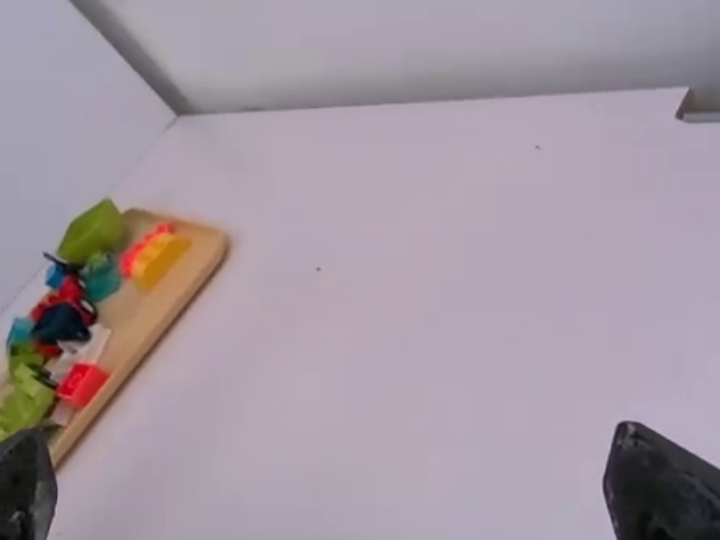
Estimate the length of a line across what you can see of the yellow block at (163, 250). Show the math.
Physical span: about 5.9 cm
Edge pixels: (134, 280), (179, 235)
Span in the image = sqrt((179 - 134)^2 + (280 - 235)^2) = 64 px
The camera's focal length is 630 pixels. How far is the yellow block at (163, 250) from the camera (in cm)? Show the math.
Depth = focal length * physical span / span in the image = 630 * 5.9 / 64 = 58.1 cm
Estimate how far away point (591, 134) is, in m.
0.39
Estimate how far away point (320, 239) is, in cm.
48.5
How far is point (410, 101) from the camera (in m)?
0.58
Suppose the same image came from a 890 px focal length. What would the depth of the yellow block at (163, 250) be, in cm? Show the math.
Depth = focal length * physical span / span in the image = 890 * 5.9 / 64 = 82.0 cm
